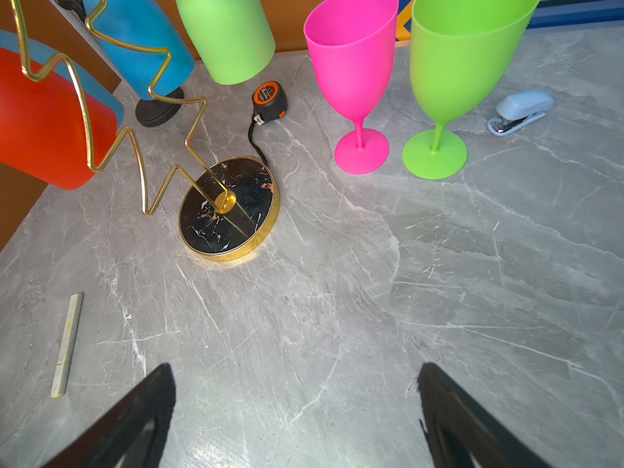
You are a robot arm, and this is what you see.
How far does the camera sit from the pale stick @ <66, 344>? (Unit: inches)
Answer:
14.0 inches.
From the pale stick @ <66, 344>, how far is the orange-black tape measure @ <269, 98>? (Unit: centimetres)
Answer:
45.3 centimetres.
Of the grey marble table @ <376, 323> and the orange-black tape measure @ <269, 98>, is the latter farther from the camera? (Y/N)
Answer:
Y.
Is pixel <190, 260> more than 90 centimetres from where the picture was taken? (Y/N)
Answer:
N.
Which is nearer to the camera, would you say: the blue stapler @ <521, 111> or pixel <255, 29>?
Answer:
Pixel <255, 29>.
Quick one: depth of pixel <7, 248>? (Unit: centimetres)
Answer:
49.1 centimetres.
